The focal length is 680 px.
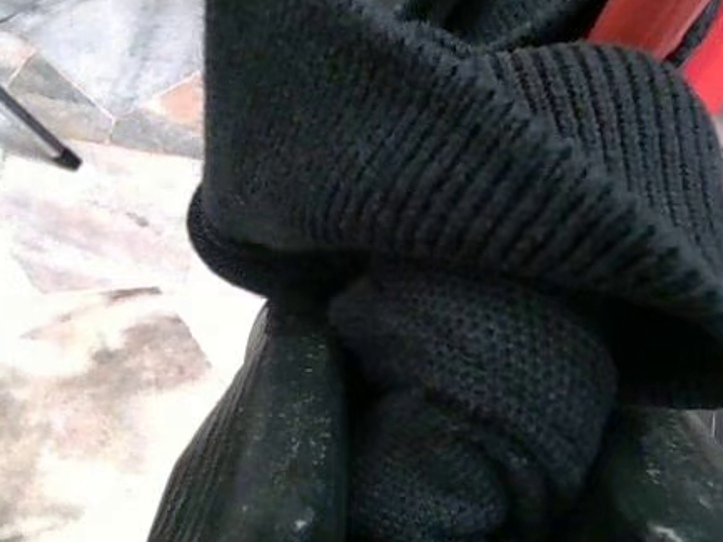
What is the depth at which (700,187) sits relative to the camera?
0.058 m

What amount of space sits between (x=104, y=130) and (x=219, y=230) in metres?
1.108

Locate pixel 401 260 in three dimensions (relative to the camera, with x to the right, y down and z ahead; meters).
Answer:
(0.004, -0.001, 0.064)

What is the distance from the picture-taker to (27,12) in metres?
1.232

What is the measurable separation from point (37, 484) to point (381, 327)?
861 mm

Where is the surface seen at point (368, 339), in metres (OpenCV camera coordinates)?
(0.001, 0.007, 0.066)

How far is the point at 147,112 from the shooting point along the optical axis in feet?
3.679

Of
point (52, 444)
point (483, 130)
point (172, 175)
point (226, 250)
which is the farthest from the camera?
point (172, 175)

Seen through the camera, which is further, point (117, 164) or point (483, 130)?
point (117, 164)

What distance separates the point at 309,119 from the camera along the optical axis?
0.202 feet

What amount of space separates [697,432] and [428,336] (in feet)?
0.089

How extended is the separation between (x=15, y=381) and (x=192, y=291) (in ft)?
0.809

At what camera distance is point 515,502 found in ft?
0.196

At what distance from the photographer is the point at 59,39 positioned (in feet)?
3.942

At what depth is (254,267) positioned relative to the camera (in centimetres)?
8.3

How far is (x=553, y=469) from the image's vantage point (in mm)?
57

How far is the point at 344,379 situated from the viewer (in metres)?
0.068

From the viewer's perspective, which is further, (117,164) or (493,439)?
(117,164)

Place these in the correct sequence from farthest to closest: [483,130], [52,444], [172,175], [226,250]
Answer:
[172,175]
[52,444]
[226,250]
[483,130]

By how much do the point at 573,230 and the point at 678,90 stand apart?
1.9 centimetres

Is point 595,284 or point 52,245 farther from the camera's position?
point 52,245

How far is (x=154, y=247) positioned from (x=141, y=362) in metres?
0.181

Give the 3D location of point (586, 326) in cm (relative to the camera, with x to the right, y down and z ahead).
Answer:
(2.0, 0.5, 5.8)
